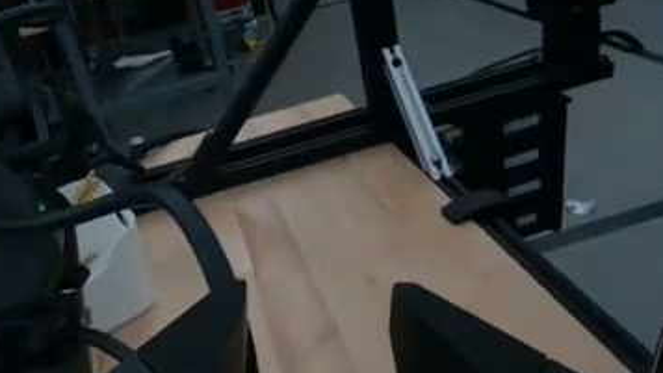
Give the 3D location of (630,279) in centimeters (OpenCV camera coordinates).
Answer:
(80.5, 25.4, 169.4)

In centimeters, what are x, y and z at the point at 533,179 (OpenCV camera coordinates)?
(24.4, -0.8, 75.9)

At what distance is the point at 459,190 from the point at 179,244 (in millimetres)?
274

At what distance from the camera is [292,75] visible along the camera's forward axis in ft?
10.593

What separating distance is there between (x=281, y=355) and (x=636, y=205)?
1846 mm

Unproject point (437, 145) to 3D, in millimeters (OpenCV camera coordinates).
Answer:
(105, -40, 621)

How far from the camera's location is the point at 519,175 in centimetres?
75.1

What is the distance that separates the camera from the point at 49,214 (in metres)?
0.223

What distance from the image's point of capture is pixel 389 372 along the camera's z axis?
0.399m

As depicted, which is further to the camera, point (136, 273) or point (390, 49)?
point (390, 49)

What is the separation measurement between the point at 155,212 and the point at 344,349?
0.314 m

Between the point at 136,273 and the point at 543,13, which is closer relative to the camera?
the point at 136,273

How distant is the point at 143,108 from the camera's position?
3043mm

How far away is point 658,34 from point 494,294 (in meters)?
3.285

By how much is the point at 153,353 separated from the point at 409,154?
0.603 meters

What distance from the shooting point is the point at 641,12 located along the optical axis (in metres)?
3.598

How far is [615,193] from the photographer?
206.4 centimetres

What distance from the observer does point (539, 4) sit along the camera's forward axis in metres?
0.713

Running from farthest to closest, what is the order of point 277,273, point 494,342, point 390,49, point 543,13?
point 543,13, point 390,49, point 277,273, point 494,342

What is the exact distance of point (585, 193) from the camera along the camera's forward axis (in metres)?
2.090

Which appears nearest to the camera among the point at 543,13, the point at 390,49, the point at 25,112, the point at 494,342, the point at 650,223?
the point at 494,342

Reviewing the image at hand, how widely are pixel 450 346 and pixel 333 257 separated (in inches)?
17.44
